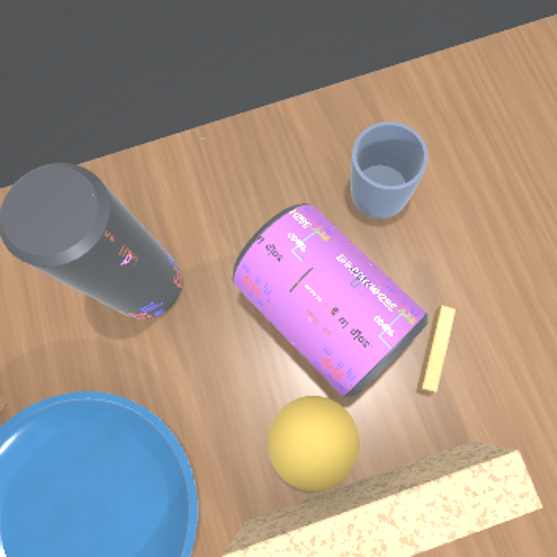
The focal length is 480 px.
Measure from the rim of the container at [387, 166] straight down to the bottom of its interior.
around 4.9 cm
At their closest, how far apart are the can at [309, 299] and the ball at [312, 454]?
around 0.5 cm
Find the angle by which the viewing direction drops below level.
around 73°
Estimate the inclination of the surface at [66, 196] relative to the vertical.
around 90°
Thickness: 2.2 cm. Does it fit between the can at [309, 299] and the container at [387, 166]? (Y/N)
Y
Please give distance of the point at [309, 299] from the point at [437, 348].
around 10.2 cm
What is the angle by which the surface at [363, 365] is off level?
around 30°
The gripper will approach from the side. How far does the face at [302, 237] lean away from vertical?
around 75°
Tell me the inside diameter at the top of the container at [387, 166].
around 4.5 cm
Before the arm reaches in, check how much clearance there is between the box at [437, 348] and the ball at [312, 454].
around 5.1 cm
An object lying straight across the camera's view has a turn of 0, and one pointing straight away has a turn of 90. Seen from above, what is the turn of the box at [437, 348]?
around 73°
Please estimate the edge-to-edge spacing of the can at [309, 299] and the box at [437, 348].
around 1.3 cm
